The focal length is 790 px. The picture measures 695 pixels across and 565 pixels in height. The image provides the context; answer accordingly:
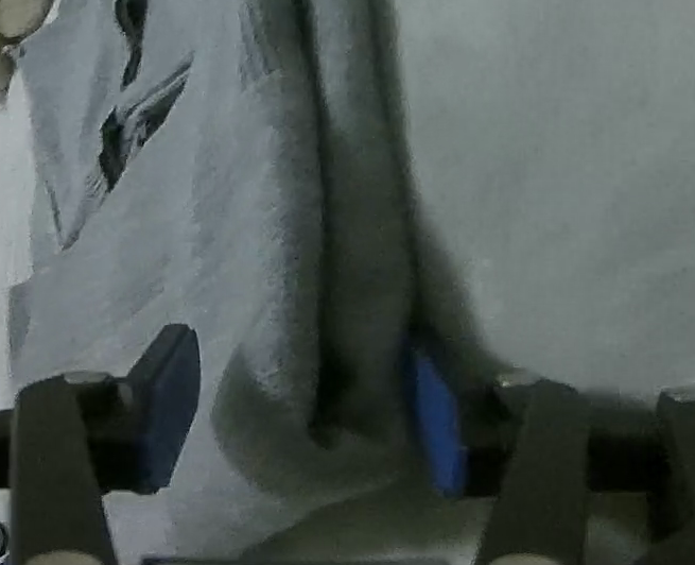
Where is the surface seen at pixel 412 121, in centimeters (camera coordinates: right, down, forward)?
(1.3, -3.3, 15.7)

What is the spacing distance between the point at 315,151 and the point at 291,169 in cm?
1.4

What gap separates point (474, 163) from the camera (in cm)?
14.0

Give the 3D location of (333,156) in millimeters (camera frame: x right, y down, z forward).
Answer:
(-3, -26, 163)

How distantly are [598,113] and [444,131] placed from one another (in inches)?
1.51

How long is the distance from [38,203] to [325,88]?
13.67 inches

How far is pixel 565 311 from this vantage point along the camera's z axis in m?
0.119

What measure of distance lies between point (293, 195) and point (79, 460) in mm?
78

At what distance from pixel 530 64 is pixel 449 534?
0.082 m

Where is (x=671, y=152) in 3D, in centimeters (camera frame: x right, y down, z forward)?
(4.7, -1.7, 10.4)

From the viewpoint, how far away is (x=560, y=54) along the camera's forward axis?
0.407 ft

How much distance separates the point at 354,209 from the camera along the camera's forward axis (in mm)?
148

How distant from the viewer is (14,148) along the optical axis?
58.0cm

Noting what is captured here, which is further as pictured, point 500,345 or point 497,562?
point 500,345

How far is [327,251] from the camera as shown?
140mm

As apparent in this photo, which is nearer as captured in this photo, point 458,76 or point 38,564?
point 38,564

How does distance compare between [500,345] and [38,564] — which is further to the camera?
[500,345]

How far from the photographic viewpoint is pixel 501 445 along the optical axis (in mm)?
87

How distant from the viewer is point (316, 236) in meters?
0.138

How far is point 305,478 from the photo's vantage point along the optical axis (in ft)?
0.419

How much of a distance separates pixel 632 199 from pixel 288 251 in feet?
0.190
